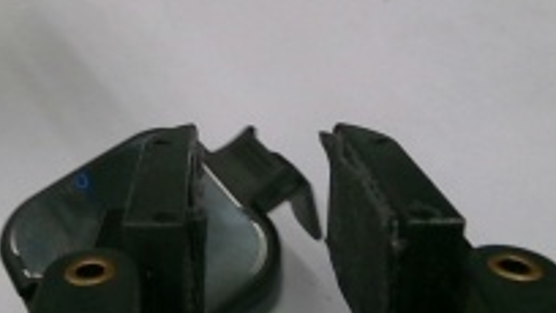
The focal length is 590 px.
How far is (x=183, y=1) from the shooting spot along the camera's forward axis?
1.244 ft

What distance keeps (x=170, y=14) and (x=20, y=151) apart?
12.8 centimetres

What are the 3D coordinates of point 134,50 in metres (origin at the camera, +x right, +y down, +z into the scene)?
(-0.088, -0.065, 0.355)

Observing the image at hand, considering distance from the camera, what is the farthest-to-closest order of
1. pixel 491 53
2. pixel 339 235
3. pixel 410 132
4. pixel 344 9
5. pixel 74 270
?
pixel 344 9 → pixel 491 53 → pixel 410 132 → pixel 339 235 → pixel 74 270

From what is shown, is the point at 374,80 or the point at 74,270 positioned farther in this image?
the point at 374,80

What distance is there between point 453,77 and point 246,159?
0.173 m

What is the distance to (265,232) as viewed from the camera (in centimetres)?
18.0

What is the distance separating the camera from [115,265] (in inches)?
2.72

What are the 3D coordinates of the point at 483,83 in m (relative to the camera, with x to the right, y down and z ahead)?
(0.107, -0.039, 0.322)

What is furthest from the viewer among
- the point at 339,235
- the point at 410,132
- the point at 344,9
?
the point at 344,9

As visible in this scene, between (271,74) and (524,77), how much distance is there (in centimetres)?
13.3

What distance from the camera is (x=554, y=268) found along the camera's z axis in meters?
0.072

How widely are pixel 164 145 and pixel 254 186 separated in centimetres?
9.3

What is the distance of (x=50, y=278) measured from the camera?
0.066 metres

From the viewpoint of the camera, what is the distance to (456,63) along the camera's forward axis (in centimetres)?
33.1

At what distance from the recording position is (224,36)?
35.6cm

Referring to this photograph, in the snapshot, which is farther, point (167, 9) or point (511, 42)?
point (167, 9)

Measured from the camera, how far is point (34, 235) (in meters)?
0.187

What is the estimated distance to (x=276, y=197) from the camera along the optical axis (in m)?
0.190

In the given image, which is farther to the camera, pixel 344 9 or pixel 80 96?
pixel 344 9

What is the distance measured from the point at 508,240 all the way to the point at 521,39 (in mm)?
129

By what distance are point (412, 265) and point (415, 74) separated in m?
0.265

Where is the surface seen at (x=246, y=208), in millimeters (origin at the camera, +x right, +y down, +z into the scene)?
(-10, 16, 184)
